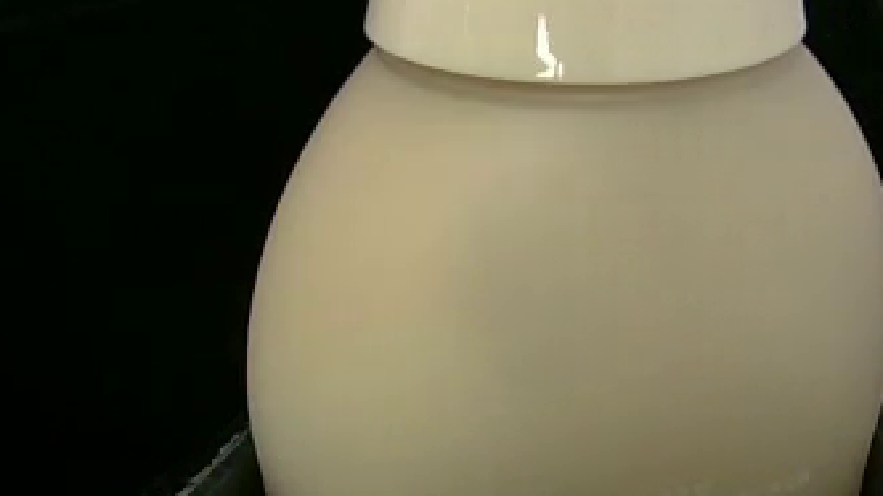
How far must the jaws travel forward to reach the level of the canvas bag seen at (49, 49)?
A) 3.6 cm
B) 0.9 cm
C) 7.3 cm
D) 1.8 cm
C)

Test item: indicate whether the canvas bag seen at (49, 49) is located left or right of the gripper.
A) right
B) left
B)

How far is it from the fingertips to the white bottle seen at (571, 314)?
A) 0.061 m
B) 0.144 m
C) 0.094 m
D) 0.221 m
A)

